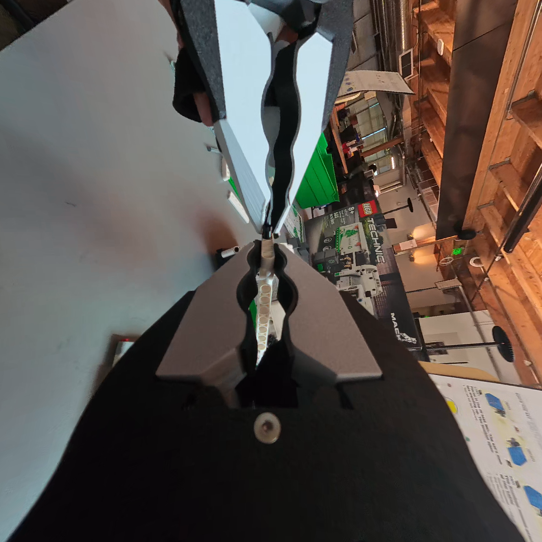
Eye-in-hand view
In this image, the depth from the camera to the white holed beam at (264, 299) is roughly 135 millimeters.
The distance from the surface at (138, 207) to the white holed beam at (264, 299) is 140 millimeters.
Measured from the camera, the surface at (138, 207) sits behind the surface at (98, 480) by 149 millimeters.
